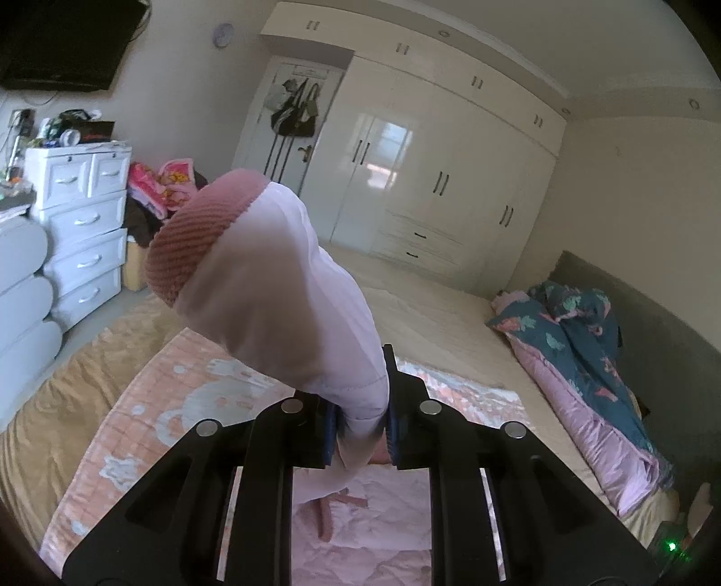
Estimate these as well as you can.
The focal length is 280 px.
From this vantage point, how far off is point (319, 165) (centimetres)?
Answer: 234.3 centimetres.
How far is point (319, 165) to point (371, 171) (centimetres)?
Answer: 47.1 centimetres.
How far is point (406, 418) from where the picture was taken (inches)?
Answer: 2.9 inches.
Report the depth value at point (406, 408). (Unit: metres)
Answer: 0.078 metres.
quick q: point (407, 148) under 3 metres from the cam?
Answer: Yes.
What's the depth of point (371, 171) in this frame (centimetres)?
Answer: 237.0 centimetres.
